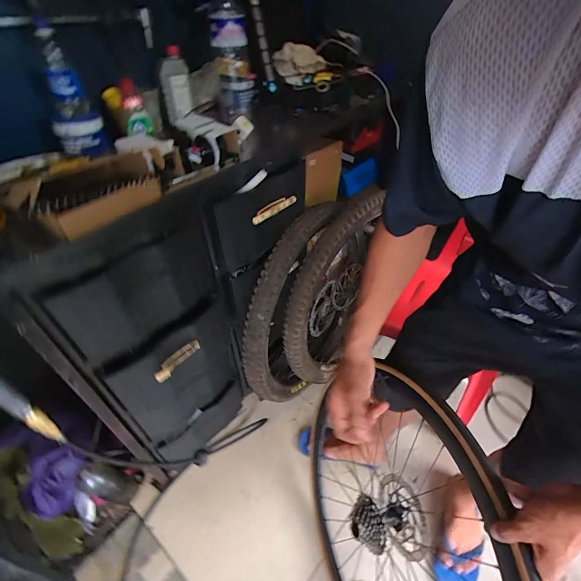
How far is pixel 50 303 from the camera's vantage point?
53.4 cm

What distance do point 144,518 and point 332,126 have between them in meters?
1.248

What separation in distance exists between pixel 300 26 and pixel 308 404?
128.0 cm

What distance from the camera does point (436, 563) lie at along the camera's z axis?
33.64 inches

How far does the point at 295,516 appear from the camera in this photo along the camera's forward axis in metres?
0.957

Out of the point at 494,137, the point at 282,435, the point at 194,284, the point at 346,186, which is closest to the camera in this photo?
the point at 494,137

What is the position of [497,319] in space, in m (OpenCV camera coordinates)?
(0.328, 0.047, 0.529)

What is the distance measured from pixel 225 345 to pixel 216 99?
2.299ft

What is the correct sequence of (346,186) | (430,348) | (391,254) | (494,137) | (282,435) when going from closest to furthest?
(494,137) → (391,254) → (430,348) → (282,435) → (346,186)

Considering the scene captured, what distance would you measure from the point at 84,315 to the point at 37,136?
434mm

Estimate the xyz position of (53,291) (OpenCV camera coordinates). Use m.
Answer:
(-0.375, 0.001, 0.525)

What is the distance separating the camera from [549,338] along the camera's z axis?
467 millimetres

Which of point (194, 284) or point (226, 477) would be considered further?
point (226, 477)

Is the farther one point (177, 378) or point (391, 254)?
point (177, 378)

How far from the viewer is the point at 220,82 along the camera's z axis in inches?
38.65

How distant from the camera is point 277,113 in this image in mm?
1010

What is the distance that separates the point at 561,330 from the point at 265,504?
0.900 m

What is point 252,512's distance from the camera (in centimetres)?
97.3

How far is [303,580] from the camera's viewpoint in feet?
2.825

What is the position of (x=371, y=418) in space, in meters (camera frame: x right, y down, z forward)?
(0.122, 0.193, 0.504)

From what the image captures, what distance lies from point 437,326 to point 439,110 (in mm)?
453

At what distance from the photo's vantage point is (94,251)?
1.769 feet
